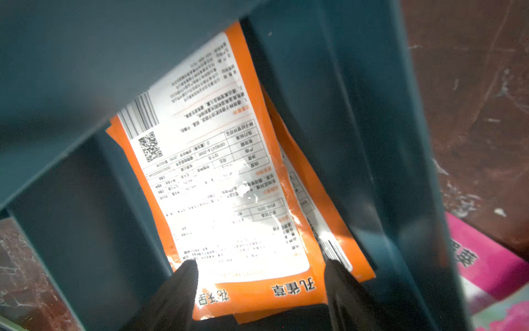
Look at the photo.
gripper move toward the orange bag at (193,131) - left by 44 millimeters / up by 51 millimeters / forward by 54 millimeters
